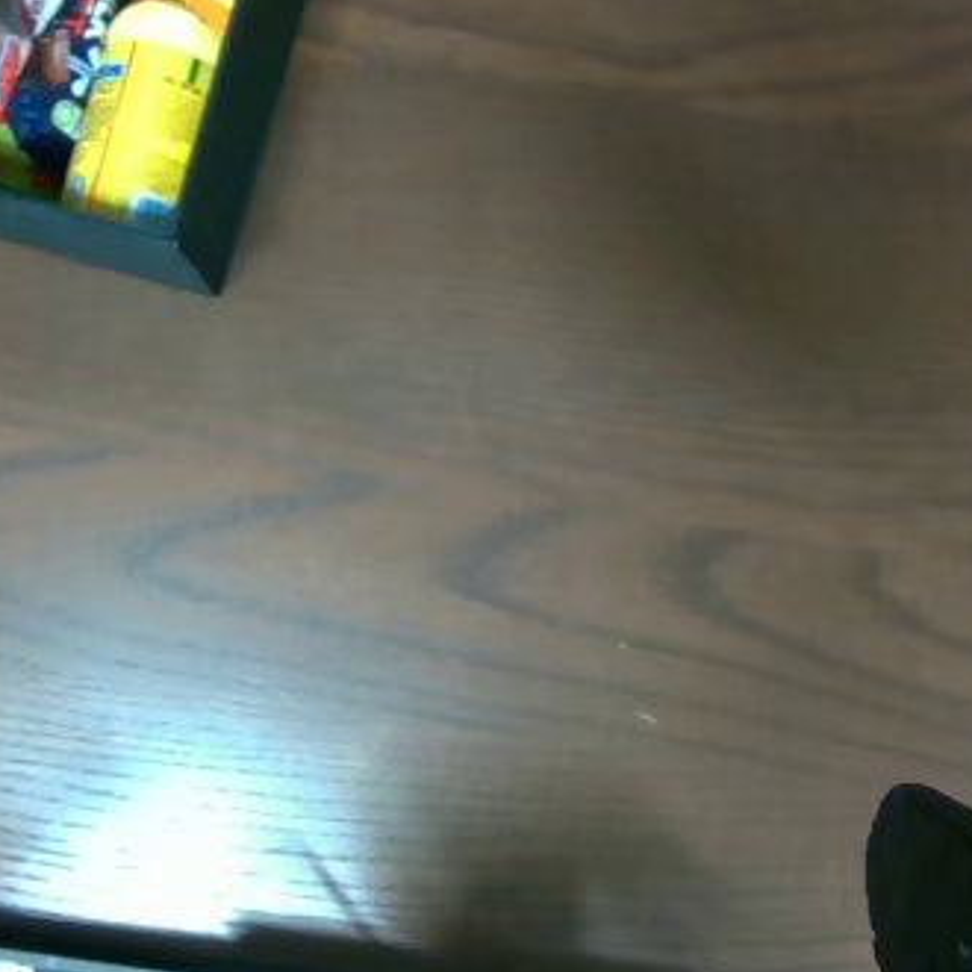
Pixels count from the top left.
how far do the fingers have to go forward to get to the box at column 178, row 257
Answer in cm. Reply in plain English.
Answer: I'd say 29.0 cm.
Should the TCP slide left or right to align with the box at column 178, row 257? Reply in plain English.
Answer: Going by the photo, left.
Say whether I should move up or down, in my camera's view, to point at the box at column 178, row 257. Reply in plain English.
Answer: Up, in its own frame.
